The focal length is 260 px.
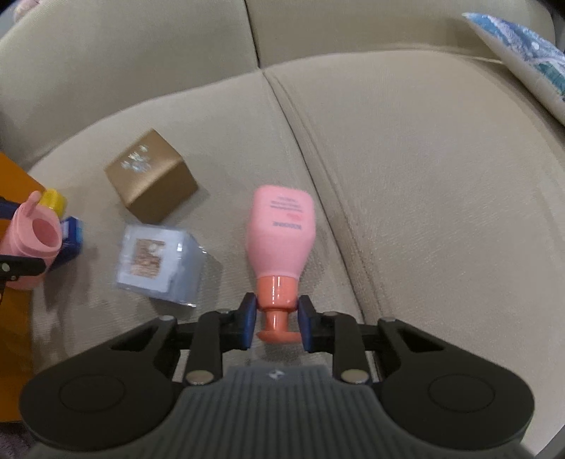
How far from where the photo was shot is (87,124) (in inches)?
12.67

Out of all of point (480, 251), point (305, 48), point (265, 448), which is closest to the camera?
point (265, 448)

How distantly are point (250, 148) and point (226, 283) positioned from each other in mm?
129

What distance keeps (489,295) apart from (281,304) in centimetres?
17.1

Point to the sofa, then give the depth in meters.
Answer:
(424, 159), 0.216 meters

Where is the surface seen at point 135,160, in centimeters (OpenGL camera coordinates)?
(-11.2, 6.1, -17.7)

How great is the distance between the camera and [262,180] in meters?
0.221

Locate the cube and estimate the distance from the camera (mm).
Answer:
[157,261], 142 mm

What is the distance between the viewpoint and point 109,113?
32.7cm

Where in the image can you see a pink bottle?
[281, 233]

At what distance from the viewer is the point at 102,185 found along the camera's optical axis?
0.772 ft

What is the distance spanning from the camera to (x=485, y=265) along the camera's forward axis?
16.9 cm

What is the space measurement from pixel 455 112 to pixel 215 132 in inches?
11.29

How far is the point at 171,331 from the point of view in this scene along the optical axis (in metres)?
0.080

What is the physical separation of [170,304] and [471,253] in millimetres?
241

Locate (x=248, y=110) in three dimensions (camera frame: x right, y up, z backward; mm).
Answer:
(-34, 142, -266)

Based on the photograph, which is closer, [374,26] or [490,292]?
[490,292]

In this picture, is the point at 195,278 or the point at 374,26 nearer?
the point at 195,278

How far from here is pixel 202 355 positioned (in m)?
0.067

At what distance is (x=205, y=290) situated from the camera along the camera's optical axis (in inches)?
7.26

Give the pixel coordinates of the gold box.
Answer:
(150,177)
